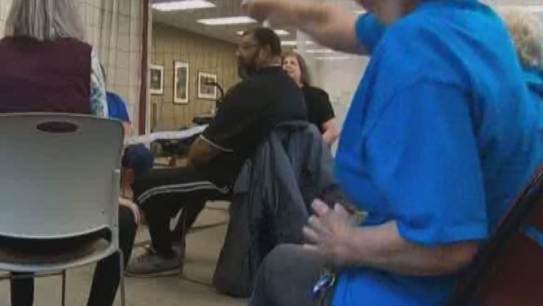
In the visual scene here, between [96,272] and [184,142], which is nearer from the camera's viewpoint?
[96,272]

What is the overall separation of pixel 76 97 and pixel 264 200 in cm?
102

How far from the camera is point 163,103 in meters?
12.7

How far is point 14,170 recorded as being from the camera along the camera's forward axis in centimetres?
145

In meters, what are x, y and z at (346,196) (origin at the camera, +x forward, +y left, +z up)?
(0.97, -0.11, -0.06)

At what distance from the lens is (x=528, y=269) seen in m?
0.85

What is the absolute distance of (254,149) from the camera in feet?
8.54

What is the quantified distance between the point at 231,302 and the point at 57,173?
1.22 meters

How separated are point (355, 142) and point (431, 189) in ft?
0.47

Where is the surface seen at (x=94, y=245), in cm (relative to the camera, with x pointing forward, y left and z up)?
(167, 49, -26)

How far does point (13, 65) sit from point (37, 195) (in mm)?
425

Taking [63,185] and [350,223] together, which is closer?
[350,223]

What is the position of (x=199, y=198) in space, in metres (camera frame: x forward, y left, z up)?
(2.84, 0.34, -0.21)

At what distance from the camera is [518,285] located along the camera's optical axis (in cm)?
85

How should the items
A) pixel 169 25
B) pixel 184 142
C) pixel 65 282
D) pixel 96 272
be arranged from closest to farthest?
pixel 96 272 → pixel 65 282 → pixel 184 142 → pixel 169 25

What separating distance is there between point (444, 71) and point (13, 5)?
1.39 m

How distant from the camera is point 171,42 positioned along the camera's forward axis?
1280 centimetres

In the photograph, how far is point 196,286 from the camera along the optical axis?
8.93 feet

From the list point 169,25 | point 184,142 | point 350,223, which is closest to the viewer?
point 350,223

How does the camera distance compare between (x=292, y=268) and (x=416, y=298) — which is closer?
(x=416, y=298)

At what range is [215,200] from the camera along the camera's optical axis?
2897 millimetres

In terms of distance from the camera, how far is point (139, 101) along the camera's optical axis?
20.4 feet

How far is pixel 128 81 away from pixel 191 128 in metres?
2.59
